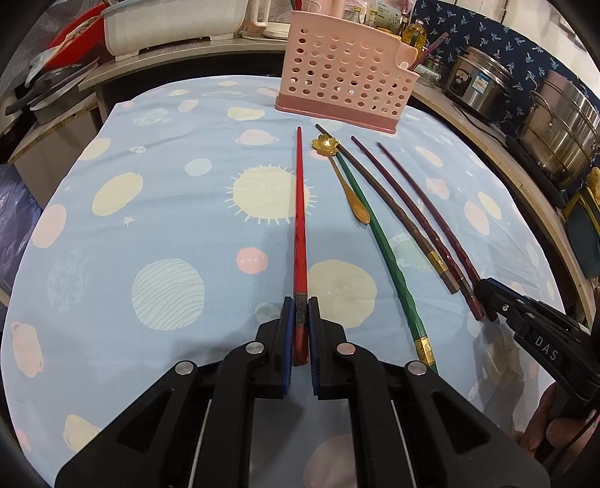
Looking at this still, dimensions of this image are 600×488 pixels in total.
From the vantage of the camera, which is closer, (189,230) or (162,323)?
(162,323)

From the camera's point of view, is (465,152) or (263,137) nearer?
(263,137)

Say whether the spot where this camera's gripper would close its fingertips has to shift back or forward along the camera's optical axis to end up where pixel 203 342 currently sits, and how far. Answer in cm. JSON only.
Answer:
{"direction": "back", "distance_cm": 2.5}

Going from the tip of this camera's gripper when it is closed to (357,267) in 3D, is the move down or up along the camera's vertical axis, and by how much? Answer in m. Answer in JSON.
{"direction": "up", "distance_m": 0.019}

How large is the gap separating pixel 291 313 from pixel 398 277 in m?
0.09

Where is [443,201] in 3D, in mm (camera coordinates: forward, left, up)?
(221, -160, 47)

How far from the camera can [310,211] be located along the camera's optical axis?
172 mm

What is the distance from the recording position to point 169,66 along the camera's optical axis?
35.0cm

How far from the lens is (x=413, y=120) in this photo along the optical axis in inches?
14.79

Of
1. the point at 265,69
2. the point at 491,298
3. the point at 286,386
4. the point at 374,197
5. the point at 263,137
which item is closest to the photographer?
the point at 286,386

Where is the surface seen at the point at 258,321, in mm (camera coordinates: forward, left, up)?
(119, 23, -42)

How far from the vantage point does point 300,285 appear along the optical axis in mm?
133

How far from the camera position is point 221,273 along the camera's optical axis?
13.1cm

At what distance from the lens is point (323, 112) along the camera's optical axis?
0.28m

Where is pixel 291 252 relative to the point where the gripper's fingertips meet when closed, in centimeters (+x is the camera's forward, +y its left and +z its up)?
(1.8, 0.5, 2.9)

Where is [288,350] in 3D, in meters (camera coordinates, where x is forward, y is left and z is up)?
(0.078, 0.004, -0.039)

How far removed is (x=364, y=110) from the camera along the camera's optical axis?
273 mm

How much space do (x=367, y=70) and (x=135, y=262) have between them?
317 millimetres

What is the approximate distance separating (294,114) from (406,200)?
18.2cm

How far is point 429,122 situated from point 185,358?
573 mm

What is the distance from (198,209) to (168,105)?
0.759 ft

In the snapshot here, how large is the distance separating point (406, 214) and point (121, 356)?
24.0cm

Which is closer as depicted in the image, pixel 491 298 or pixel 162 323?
pixel 162 323

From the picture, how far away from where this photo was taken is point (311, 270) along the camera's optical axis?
143 mm

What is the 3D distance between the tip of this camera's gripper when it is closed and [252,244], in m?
0.05

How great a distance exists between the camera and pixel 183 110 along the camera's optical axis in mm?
241

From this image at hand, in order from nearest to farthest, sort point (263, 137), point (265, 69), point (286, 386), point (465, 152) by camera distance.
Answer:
1. point (286, 386)
2. point (263, 137)
3. point (465, 152)
4. point (265, 69)
